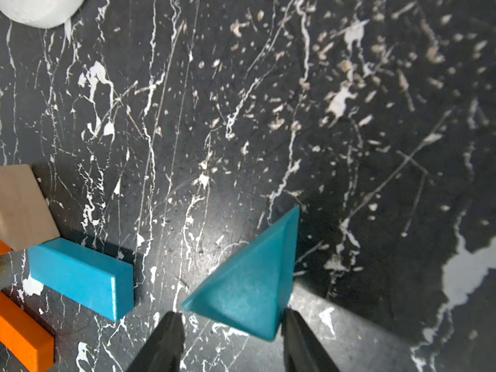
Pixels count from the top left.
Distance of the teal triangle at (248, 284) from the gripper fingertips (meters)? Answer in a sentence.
The straight-line distance between the gripper tips and the teal triangle at (248, 284) is 0.02 meters.
